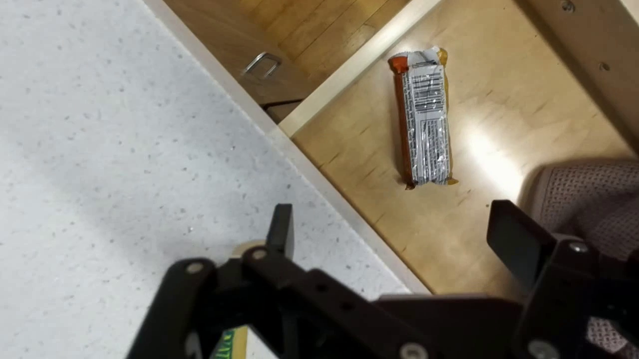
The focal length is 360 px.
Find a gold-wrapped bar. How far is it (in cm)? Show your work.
Position in the image: (427, 119)
Edge pixels: (416, 50), (433, 183)
Size in the image = √((433 − 416)² + (183 − 50)²) = 134 px
Physical size ≈ 11.7 cm
Distance = focal length × physical size ÷ size in the image = 360 × 11.7 ÷ 134 = 31.4 cm
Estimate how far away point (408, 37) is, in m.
0.323
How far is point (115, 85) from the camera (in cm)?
20.1
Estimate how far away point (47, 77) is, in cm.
20.4
